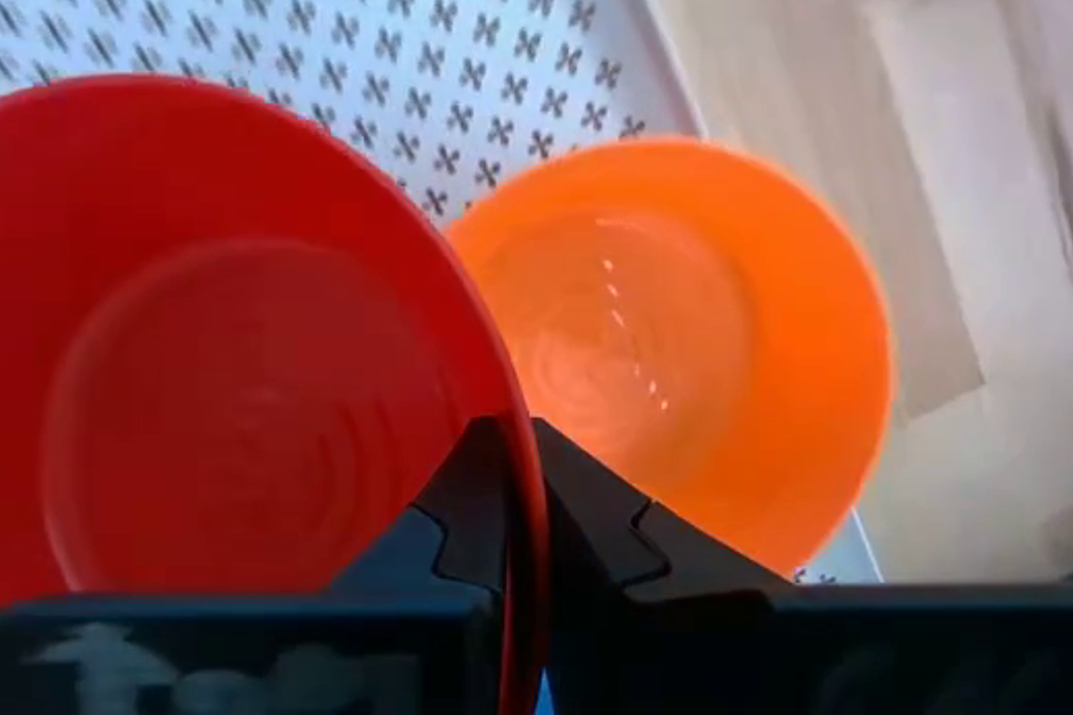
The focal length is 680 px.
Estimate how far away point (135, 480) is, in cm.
14.0
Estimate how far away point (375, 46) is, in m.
0.171
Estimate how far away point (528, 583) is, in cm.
8.0
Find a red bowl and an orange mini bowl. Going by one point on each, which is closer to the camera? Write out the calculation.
Red bowl: pixel (158, 362), depth ≈ 13.8 cm
Orange mini bowl: pixel (672, 273), depth ≈ 17.8 cm
Compare the depths: 13.8 < 17.8
Answer: red bowl
